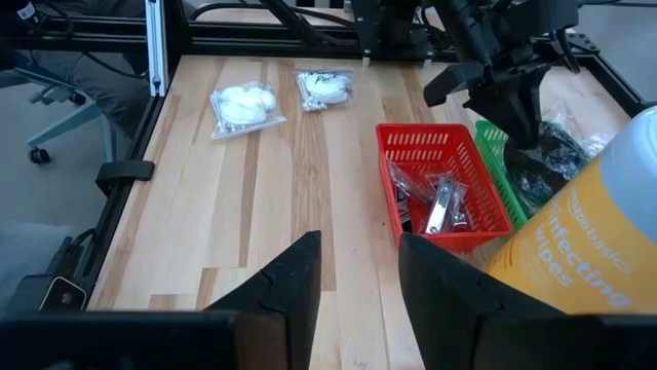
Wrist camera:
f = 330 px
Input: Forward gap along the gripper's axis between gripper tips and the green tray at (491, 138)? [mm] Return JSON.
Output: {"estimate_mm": 320}
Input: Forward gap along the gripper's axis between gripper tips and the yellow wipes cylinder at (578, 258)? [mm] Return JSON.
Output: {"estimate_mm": 81}
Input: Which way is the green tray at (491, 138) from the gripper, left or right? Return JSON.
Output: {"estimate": "right"}
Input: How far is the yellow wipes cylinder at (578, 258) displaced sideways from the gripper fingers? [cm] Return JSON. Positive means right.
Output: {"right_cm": 14.4}
